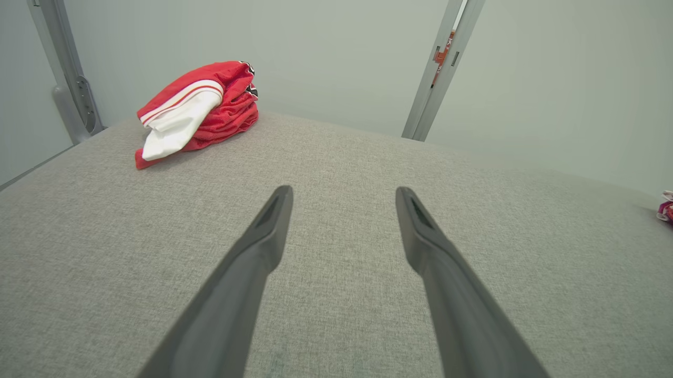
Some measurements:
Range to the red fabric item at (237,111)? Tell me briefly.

Looks like 34.5 centimeters.

